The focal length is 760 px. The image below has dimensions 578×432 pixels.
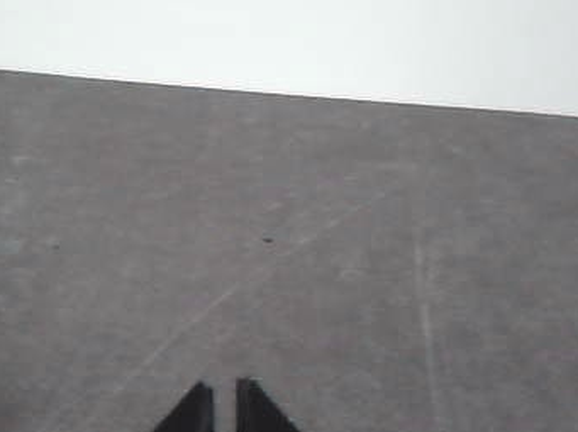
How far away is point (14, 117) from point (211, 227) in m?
0.219

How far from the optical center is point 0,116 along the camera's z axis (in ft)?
1.905

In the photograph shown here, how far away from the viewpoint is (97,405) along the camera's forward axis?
0.317m

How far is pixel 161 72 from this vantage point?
27.57 inches

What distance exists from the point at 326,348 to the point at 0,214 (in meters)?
0.215

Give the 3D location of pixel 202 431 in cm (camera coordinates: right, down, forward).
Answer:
(-1.2, 2.9, 10.2)

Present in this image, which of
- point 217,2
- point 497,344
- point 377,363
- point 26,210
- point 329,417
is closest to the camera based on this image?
point 329,417

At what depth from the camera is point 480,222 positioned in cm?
52.7

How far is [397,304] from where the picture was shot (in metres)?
0.422

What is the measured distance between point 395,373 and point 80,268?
6.87 inches

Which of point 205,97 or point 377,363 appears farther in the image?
point 205,97

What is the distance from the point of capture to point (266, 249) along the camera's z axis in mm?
455

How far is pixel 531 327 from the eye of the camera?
1.377ft

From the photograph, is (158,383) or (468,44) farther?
(468,44)

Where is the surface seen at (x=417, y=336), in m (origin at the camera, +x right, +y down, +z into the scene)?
(0.065, 0.062, 0.398)

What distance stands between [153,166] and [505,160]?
0.290 meters

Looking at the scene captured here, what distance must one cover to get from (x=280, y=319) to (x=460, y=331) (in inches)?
3.73

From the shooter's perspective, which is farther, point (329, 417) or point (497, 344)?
point (497, 344)

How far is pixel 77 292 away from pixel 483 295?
22.6 centimetres

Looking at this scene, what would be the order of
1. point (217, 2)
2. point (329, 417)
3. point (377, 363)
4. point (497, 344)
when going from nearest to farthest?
point (329, 417) < point (377, 363) < point (497, 344) < point (217, 2)

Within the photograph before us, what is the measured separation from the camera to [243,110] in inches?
26.19

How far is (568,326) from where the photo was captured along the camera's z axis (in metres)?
0.427

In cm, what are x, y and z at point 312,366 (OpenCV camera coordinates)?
(1.1, 7.1, 36.2)
